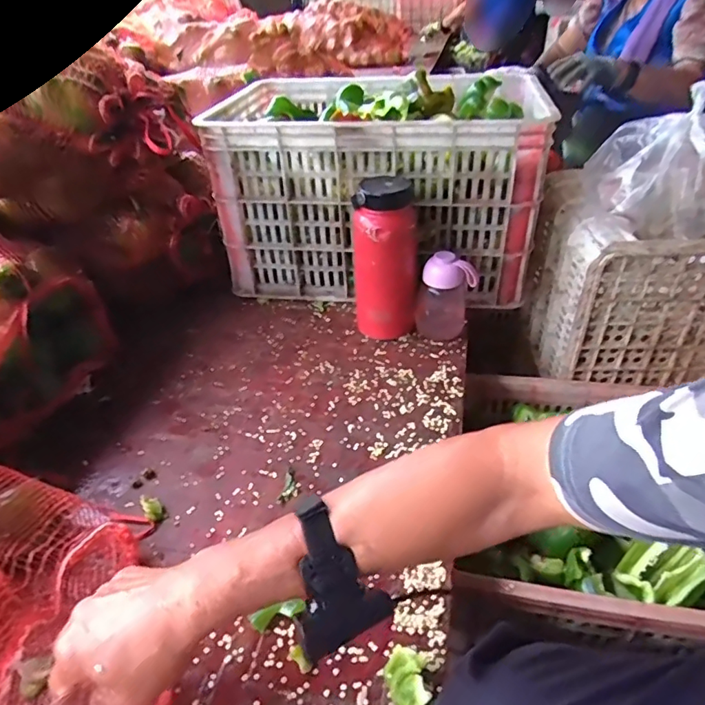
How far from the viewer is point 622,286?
71.5 centimetres

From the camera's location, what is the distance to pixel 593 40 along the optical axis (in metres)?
1.567

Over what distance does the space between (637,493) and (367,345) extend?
52.7 centimetres

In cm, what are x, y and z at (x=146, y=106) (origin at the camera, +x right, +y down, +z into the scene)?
(-29.5, -35.2, 73.8)

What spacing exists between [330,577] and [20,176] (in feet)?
1.964

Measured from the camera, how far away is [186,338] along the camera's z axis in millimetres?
805

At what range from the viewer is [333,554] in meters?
0.347

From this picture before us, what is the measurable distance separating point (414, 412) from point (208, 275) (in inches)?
17.72

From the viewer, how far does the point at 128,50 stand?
1.682 metres

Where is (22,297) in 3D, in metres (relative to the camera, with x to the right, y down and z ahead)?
(-0.387, -0.064, 0.605)

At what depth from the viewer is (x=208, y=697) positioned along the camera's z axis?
0.417 metres

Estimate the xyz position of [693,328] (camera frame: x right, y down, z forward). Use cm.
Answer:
(48.6, -3.5, 73.6)

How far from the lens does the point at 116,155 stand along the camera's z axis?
2.350ft

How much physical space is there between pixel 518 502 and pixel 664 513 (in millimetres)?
99

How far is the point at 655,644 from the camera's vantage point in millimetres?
543

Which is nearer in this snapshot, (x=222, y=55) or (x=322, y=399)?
(x=322, y=399)

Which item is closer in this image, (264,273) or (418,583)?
(418,583)

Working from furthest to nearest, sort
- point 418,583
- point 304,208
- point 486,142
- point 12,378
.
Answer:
point 304,208 → point 486,142 → point 12,378 → point 418,583

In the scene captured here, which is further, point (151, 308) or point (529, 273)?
point (529, 273)

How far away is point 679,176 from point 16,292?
2.657 feet

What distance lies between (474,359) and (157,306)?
0.779 m

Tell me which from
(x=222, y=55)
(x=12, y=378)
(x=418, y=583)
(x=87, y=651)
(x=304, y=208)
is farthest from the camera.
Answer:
(x=222, y=55)

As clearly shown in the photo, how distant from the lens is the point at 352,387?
0.701 m
